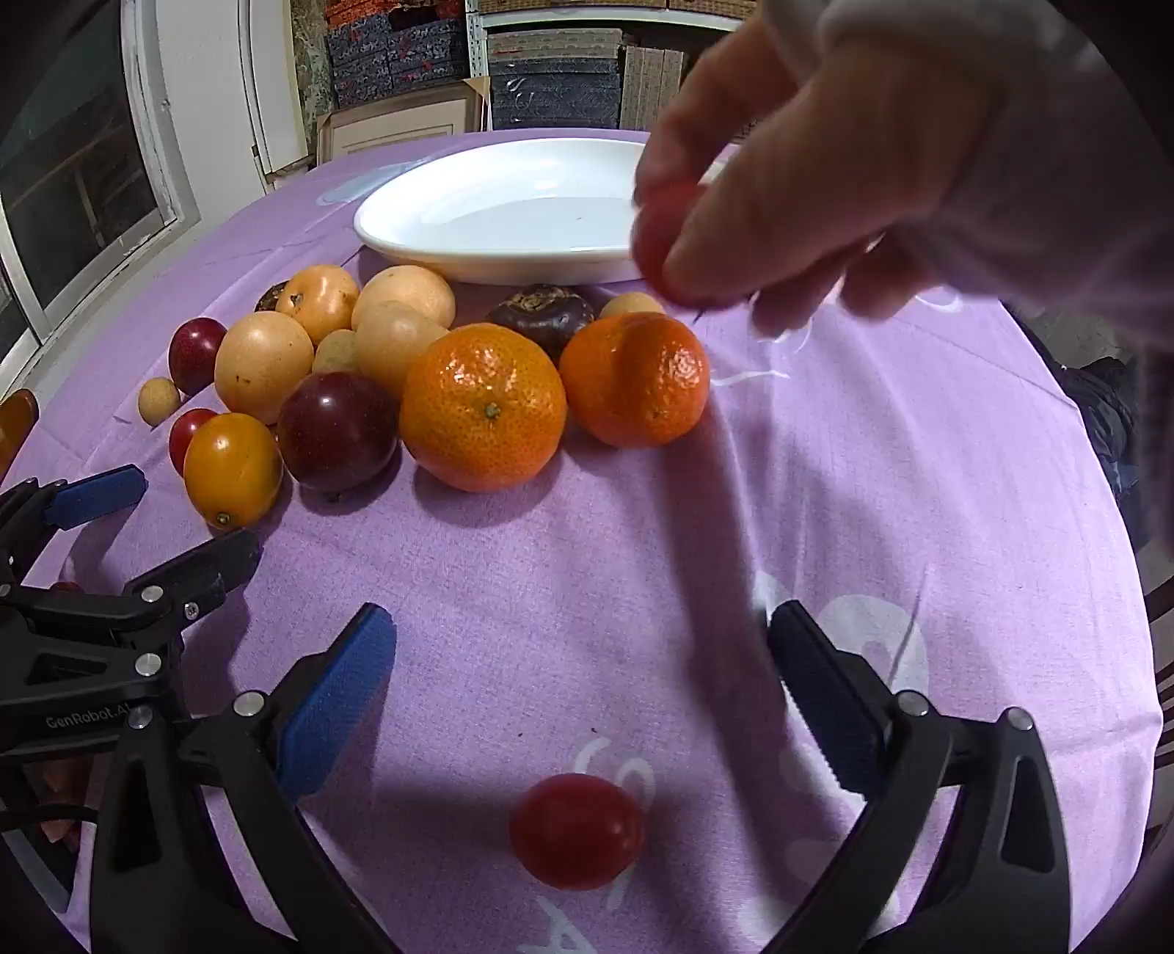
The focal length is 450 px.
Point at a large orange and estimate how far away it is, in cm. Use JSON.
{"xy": [483, 412], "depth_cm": 11.0}
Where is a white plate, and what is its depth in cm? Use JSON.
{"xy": [523, 210], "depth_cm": 26.6}
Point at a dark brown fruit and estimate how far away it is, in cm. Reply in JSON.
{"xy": [336, 425], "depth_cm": 11.9}
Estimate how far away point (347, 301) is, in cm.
17.1
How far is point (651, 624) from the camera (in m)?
0.114
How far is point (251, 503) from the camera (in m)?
0.117
